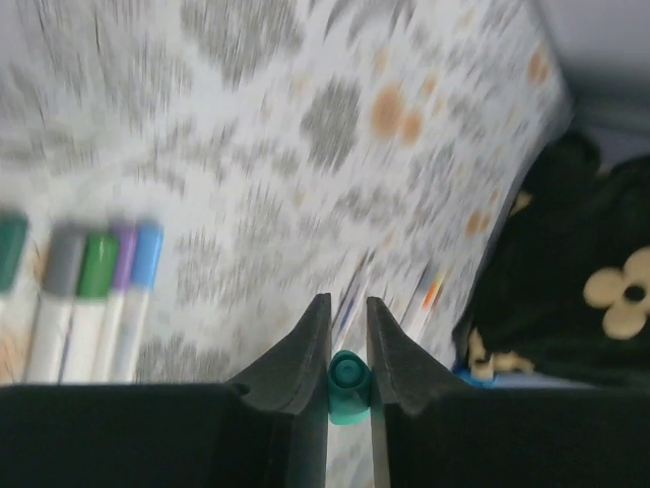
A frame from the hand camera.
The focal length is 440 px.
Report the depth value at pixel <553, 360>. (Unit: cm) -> 58.6 cm
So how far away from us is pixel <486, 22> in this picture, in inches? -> 15.4 in
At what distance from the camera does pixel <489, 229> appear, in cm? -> 59.5 cm
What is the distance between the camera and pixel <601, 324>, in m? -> 0.517 m
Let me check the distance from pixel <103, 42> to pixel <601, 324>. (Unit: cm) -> 57.9 cm
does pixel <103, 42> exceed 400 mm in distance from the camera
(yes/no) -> no
